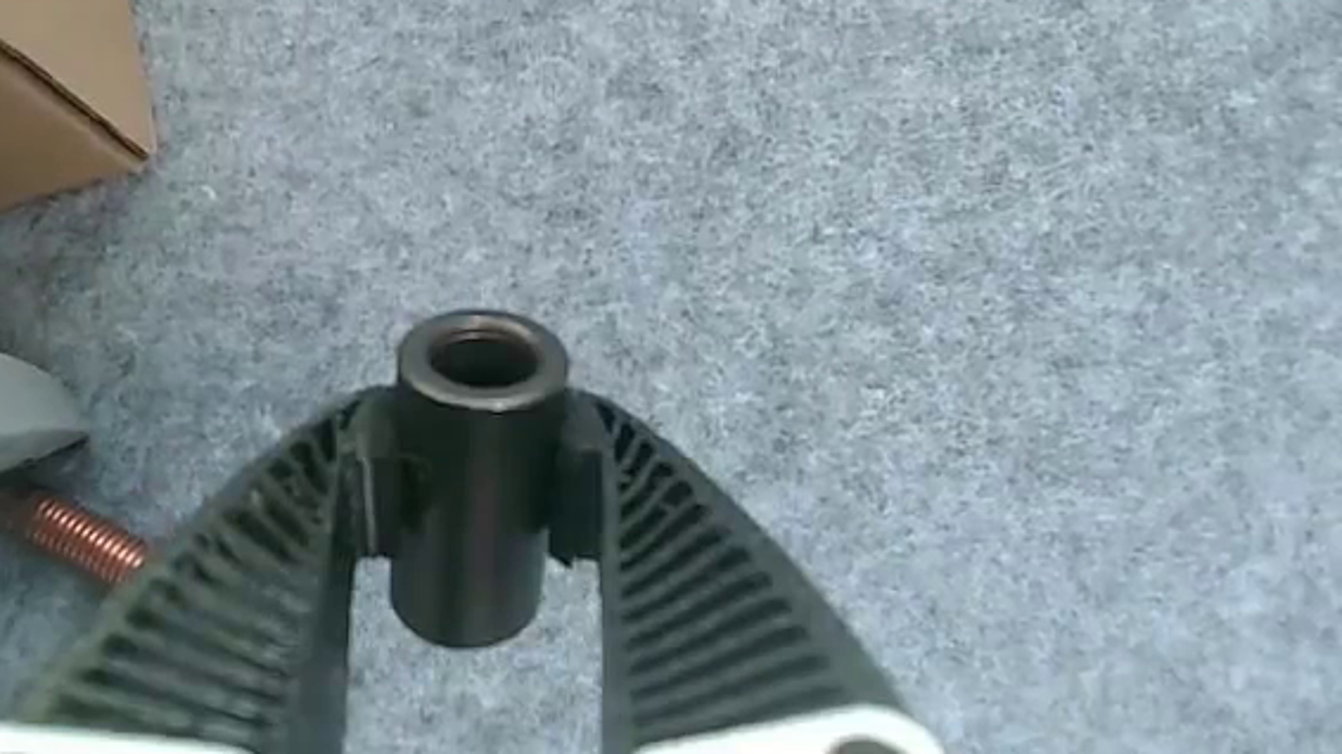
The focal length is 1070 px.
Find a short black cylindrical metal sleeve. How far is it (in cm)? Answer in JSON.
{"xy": [480, 394], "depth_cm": 11.5}
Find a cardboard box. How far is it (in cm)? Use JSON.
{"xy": [5, 105], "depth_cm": 16.8}
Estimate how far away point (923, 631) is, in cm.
17.8
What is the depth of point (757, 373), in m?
0.192
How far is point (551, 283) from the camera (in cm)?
19.9
